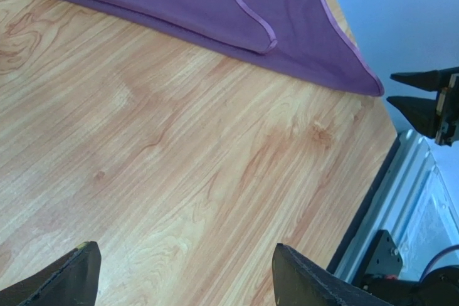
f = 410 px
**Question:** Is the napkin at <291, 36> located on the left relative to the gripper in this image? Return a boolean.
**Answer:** False

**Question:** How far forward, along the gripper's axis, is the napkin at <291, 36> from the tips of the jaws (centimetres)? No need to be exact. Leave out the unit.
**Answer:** 35

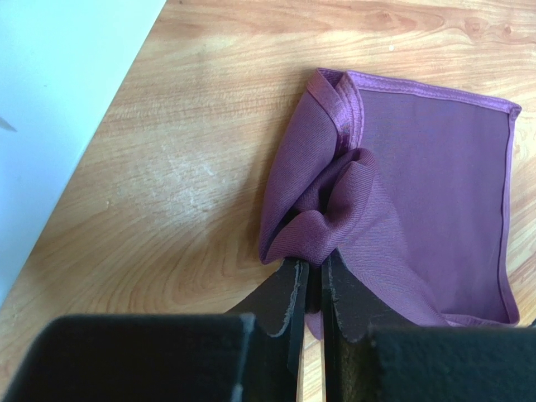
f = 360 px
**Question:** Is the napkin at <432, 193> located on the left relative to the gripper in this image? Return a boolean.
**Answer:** False

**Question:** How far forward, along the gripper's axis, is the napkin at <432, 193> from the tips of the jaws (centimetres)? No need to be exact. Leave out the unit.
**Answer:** 7

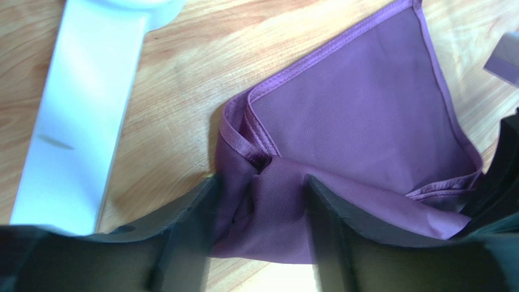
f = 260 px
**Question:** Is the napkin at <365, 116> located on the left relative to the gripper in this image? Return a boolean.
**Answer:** False

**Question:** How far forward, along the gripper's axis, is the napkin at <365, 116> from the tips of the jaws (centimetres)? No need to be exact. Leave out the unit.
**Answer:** 7

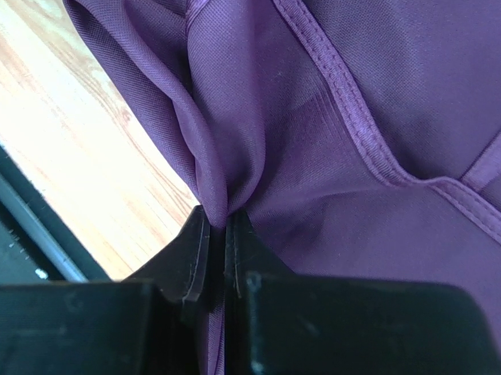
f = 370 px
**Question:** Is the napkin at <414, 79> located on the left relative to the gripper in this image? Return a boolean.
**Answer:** False

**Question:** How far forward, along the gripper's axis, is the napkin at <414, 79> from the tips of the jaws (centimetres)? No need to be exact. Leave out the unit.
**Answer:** 2

